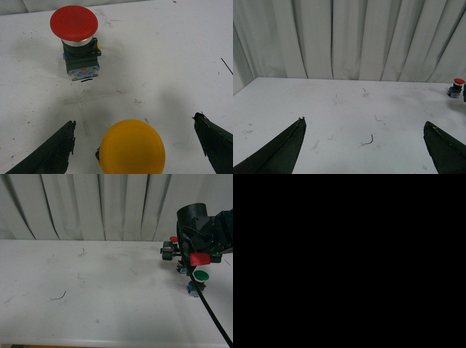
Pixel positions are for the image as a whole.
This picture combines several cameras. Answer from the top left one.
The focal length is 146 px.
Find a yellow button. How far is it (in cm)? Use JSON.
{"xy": [131, 147], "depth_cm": 8.2}
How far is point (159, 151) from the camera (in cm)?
8.3
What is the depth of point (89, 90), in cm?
17.7
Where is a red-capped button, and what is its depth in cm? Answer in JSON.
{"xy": [73, 22], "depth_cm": 12.3}
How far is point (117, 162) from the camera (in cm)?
7.8
